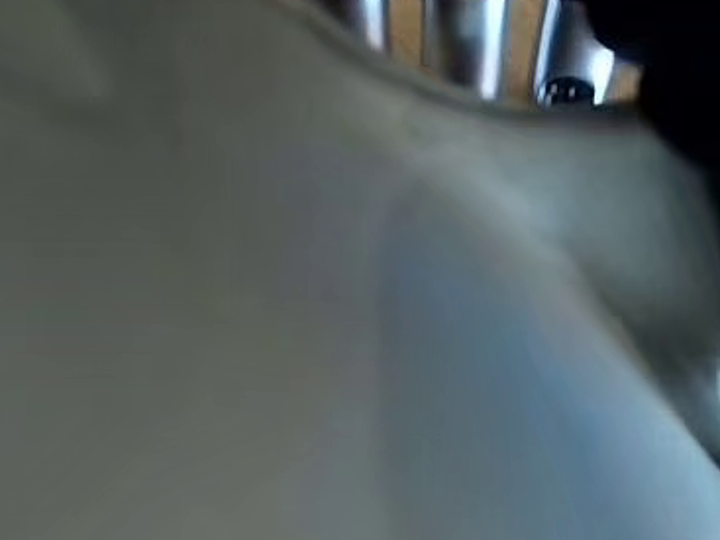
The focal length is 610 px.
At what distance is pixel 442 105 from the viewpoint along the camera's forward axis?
118 millimetres

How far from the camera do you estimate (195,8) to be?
0.123 metres

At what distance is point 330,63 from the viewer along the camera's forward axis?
123 millimetres

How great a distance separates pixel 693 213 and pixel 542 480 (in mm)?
56

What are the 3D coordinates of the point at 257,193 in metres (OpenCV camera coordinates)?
(-0.019, -0.015, 0.122)

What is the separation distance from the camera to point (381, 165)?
123 mm

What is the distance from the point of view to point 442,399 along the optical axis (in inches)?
4.57

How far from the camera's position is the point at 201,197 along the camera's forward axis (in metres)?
0.120

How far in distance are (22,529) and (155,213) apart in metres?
0.057

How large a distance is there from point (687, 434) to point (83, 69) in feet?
0.445

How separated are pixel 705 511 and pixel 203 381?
3.89 inches

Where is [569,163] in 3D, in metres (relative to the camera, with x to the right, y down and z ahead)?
(0.039, -0.019, 0.110)

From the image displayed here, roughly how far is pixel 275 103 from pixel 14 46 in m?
0.049

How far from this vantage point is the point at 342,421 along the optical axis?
114 mm

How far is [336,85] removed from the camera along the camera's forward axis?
12.3cm

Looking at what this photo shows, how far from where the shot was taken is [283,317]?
0.117m

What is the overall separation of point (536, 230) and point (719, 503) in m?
0.064

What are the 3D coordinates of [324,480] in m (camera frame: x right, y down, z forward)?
(-0.006, 0.038, 0.110)
